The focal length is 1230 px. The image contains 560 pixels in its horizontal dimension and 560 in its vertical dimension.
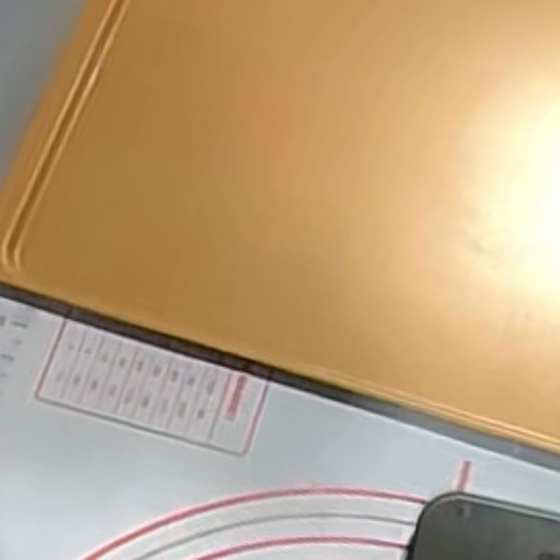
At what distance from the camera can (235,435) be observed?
0.646 meters

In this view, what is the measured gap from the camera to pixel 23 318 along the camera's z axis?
2.216 feet

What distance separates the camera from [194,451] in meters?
0.645

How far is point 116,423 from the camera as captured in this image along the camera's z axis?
25.73 inches

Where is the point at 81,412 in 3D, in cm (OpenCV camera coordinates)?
(-10.7, 7.1, 65.5)

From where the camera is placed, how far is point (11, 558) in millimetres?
621

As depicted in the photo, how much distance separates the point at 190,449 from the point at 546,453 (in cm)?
18.5

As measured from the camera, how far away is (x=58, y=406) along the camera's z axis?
656mm

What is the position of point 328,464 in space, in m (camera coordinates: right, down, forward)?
(0.025, 0.096, 0.635)

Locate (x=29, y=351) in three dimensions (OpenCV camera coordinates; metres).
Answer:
(-0.137, 0.039, 0.669)

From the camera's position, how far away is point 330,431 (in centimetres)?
64.2

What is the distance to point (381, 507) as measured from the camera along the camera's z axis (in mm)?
625

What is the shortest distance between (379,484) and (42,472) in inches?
7.00

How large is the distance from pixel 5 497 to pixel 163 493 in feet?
0.275

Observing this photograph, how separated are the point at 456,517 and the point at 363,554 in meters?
0.053

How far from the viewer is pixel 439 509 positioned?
0.601 meters
